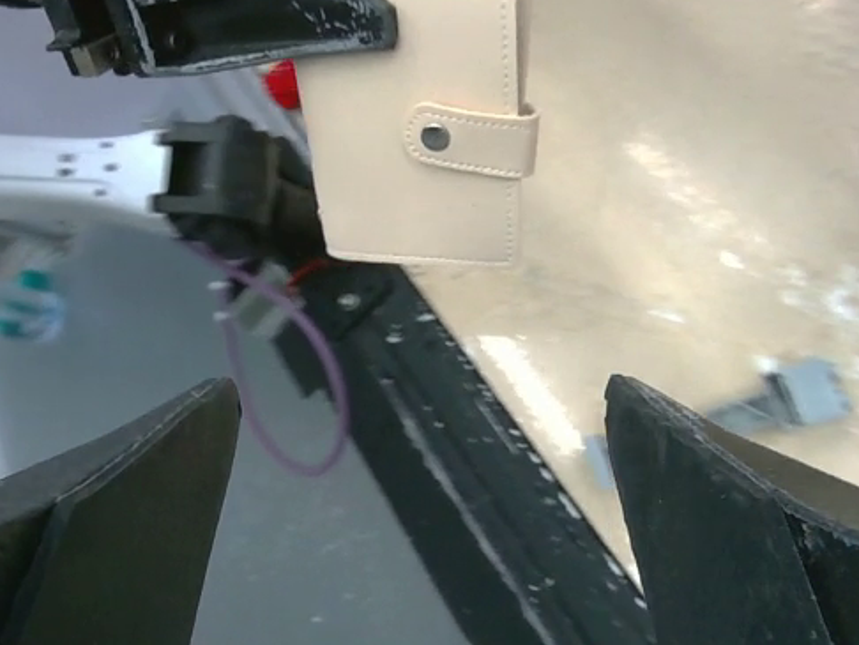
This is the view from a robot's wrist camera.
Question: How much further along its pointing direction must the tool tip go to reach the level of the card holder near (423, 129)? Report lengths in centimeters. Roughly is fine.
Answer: 11

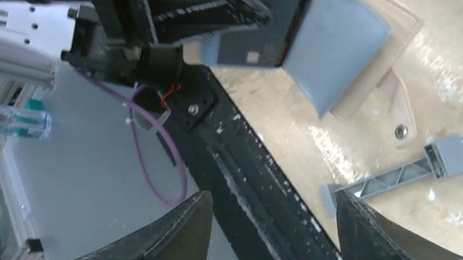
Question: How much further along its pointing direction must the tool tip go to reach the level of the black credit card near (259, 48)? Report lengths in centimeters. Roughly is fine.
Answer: 15

